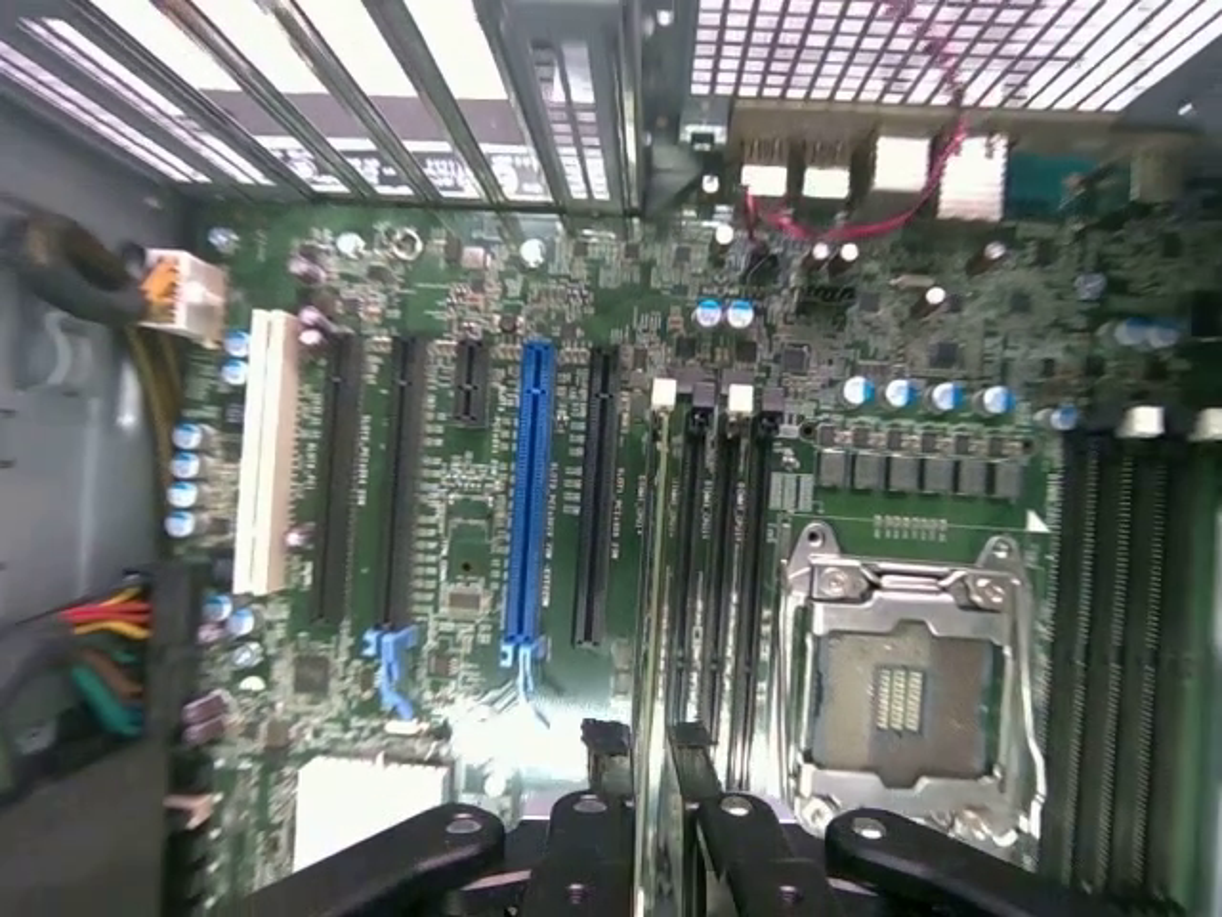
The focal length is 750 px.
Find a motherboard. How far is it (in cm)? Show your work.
Pixel: (531, 478)
Opposite edges: (182, 554), (1142, 554)
Size in the image = 1142 − 182 = 960 px
Physical size ≈ 29.6 cm
Distance = focal length × physical size ÷ size in the image = 750 × 29.6 ÷ 960 = 23.1 cm
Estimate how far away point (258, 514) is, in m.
0.226
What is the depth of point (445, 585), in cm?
23.5
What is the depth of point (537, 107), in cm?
16.7
